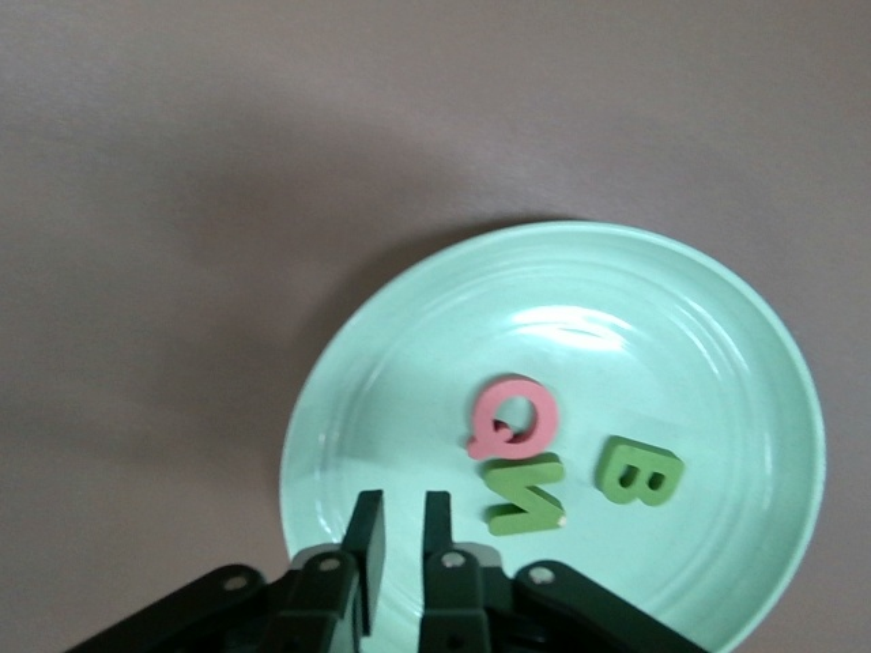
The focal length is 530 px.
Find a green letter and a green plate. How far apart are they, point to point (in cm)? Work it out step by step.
Green letter: at (534, 510), depth: about 20.6 cm
Green plate: at (658, 350), depth: about 19.7 cm
Gap in the image plane: about 7.8 cm
Depth gap = 20.6 - 19.7 = 0.9 cm
Straight-line distance = sqrt(gap in the image plane^2 + depth gap^2) = sqrt(7.8^2 + 0.9^2) = 7.9 cm
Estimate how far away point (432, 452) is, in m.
0.20
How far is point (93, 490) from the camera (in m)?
0.20
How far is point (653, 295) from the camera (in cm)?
18.9
